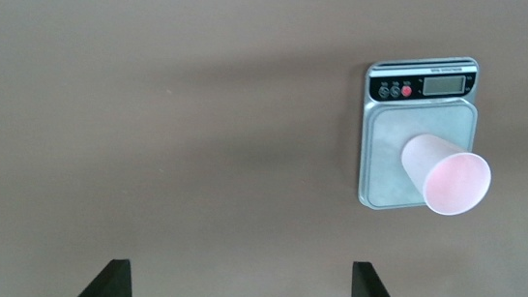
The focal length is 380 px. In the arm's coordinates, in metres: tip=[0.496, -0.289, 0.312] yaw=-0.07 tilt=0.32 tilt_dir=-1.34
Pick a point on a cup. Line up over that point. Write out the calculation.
Cup: at (452, 177)
Spot straight below the gripper: (231, 79)
Offset right in the image: about 0.235 m
Offset up in the image: about -0.092 m
Image right, in the arm's axes = (cos(yaw), sin(yaw)) = (cos(-0.07), sin(-0.07)) = (0.998, -0.070)
Image up, in the arm's axes = (-sin(yaw), cos(yaw)) = (0.070, 0.998)
Move = offset right * image right + offset up * image up = 0.235 * (0.998, -0.070) + (-0.092) * (0.070, 0.998) = (0.228, -0.108) m
Target = tip + move = (0.496, -0.289) + (0.228, -0.108) = (0.724, -0.397) m
Length of the move = sqrt(0.228^2 + (-0.108)^2) = 0.252 m
Lined up before the move (within 0.02 m)? 0.252 >= 0.02, so no
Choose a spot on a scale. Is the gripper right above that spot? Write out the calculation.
Scale: at (417, 97)
Spot straight below the gripper: (231, 79)
Offset right in the image: about 0.232 m
Offset up in the image: about -0.029 m
Image right, in the arm's axes = (cos(yaw), sin(yaw)) = (cos(-0.07), sin(-0.07)) = (0.998, -0.070)
Image up, in the arm's axes = (-sin(yaw), cos(yaw)) = (0.070, 0.998)
Move = offset right * image right + offset up * image up = 0.232 * (0.998, -0.070) + (-0.029) * (0.070, 0.998) = (0.230, -0.045) m
Target = tip + move = (0.496, -0.289) + (0.230, -0.045) = (0.726, -0.334) m
Length of the move = sqrt(0.230^2 + (-0.045)^2) = 0.234 m
Lined up (within 0.02 m)? 0.234 >= 0.02, so no
